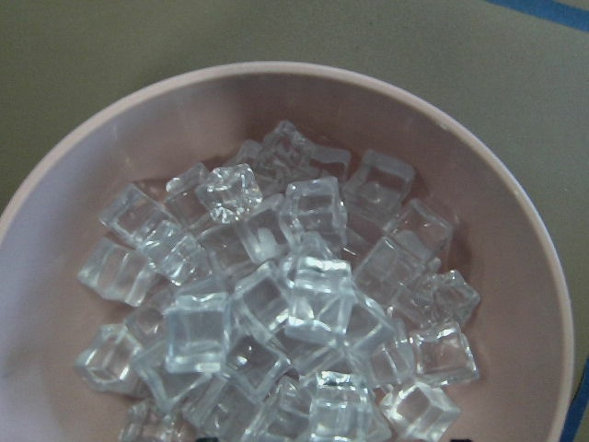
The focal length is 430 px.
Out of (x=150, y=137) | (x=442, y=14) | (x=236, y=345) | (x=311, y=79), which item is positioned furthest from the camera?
(x=442, y=14)

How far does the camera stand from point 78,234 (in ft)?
0.563

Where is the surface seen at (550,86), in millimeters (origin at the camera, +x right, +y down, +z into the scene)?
(135, -71, 224)

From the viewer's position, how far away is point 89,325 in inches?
7.47

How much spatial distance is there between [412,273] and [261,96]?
0.323 ft

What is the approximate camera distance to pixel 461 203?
16.4 centimetres

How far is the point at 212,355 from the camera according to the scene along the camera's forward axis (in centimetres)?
14.7

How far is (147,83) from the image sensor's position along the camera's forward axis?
0.223 meters

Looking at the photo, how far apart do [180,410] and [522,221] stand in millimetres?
155

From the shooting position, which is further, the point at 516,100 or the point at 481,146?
the point at 516,100

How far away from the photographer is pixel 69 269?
176mm

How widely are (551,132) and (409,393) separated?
6.14 inches

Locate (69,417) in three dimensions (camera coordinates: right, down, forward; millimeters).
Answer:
(-94, 83, 177)

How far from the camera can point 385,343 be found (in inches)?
7.28

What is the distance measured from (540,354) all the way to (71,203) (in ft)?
0.584

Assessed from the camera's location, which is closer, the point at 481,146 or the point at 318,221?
the point at 481,146

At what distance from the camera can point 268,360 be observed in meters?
0.180

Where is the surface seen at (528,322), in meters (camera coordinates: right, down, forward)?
(0.086, 0.038, 0.156)

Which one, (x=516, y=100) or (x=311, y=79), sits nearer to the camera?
(x=311, y=79)

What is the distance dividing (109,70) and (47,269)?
114mm

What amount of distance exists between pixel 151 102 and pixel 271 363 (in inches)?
4.47

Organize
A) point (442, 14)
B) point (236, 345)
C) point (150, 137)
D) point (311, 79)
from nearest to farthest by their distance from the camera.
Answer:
point (311, 79) < point (150, 137) < point (236, 345) < point (442, 14)

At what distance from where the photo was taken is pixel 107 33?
0.720 feet
